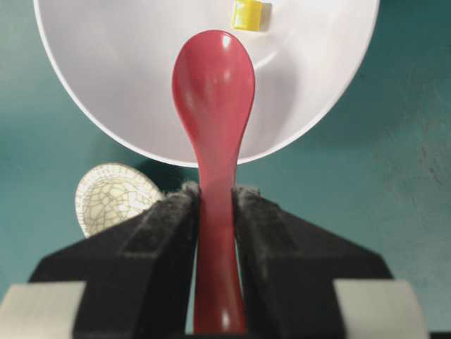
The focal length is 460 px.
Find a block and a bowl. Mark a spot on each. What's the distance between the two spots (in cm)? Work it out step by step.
Block: at (248, 15), depth ≈ 22.5 cm
Bowl: at (106, 70), depth ≈ 23.5 cm
Offset across the image ≈ 7.7 cm
Depth offset = 23.5 - 22.5 = 1.0 cm
Straight-line distance = sqrt(offset across the image^2 + depth offset^2) = sqrt(7.7^2 + 1.0^2) = 7.8 cm
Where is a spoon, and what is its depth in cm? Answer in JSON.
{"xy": [213, 92], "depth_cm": 17.9}
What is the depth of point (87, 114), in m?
0.223
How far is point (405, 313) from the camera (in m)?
0.071
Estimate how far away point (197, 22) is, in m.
0.246
